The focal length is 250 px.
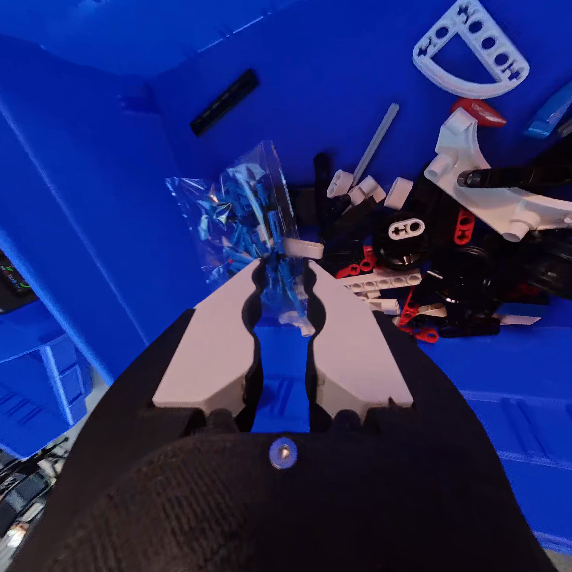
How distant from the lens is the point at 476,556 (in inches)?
1.51

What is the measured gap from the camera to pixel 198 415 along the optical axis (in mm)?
62

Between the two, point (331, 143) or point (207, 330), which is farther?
point (331, 143)

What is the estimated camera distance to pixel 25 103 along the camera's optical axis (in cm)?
10.1

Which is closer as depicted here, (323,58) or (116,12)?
(116,12)

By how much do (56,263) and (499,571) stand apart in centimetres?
16.2

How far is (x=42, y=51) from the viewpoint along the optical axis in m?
0.11

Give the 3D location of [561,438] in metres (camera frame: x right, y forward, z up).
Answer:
(0.114, 0.101, -0.063)

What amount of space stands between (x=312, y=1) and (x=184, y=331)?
15.3cm

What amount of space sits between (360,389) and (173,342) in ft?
0.20

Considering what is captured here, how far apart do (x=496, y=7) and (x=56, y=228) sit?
0.664ft

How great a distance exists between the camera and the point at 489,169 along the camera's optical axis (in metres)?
0.10

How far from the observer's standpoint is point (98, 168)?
0.12 metres

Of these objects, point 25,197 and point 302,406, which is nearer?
point 25,197

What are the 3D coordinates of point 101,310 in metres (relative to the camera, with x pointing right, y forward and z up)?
(-0.093, 0.124, -0.013)

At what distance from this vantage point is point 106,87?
12.8 centimetres

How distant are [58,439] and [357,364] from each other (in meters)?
4.91

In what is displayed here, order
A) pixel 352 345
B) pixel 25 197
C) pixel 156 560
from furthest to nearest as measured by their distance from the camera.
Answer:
pixel 25 197 > pixel 352 345 > pixel 156 560

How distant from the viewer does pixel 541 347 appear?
0.13m

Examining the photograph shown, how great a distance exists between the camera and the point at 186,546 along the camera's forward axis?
39 mm

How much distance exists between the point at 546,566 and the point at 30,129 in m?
0.20

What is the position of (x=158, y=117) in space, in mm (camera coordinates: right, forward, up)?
(-80, 153, 105)

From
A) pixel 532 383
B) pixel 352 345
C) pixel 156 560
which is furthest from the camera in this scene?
pixel 532 383
